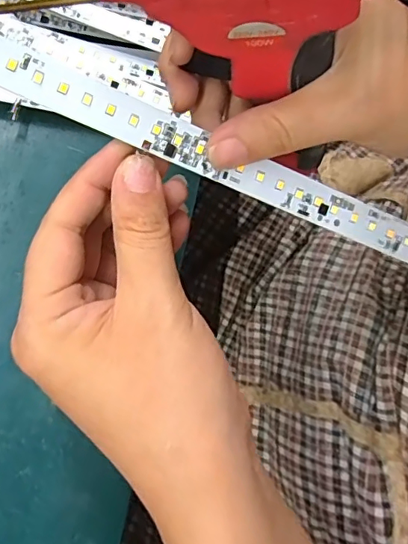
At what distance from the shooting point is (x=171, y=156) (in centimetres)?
19.5

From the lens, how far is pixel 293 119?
18.5cm

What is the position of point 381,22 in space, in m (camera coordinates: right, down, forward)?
(0.066, -0.093, 0.182)

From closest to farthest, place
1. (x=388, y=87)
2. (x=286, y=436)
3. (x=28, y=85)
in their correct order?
1. (x=28, y=85)
2. (x=388, y=87)
3. (x=286, y=436)

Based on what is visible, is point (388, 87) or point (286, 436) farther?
point (286, 436)

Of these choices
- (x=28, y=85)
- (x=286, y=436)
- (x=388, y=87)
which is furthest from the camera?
(x=286, y=436)

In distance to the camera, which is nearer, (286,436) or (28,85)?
(28,85)

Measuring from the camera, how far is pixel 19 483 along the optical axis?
263 mm

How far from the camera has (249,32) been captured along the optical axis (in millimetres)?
165

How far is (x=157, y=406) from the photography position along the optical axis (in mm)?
177

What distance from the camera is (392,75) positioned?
18.4 centimetres

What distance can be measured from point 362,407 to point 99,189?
193mm

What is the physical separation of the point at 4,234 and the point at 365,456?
220mm

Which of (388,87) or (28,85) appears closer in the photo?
(28,85)

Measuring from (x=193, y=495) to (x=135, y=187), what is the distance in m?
0.100

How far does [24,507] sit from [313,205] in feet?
0.635

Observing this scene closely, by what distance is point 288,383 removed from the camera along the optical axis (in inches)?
13.96

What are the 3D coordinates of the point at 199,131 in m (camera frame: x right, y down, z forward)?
(-0.002, -0.057, 0.197)

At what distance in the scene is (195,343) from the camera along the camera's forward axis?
0.183 meters

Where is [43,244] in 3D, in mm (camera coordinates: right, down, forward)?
(-61, -11, 186)

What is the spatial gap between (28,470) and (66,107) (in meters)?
0.181

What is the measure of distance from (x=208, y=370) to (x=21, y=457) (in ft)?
0.443

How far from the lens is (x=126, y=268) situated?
0.599 feet
